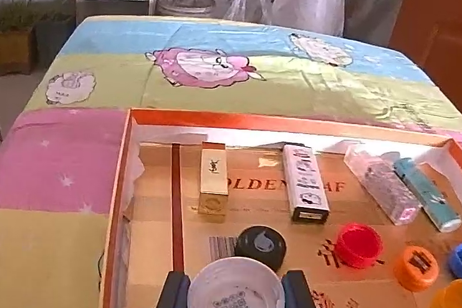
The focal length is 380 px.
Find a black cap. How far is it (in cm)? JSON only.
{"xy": [264, 244], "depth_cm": 22.0}
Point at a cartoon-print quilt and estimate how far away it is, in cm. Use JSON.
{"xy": [21, 283], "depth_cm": 18.8}
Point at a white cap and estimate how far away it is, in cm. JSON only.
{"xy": [235, 297], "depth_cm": 11.8}
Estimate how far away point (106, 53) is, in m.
0.419
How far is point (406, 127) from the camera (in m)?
0.401
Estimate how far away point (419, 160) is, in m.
0.337
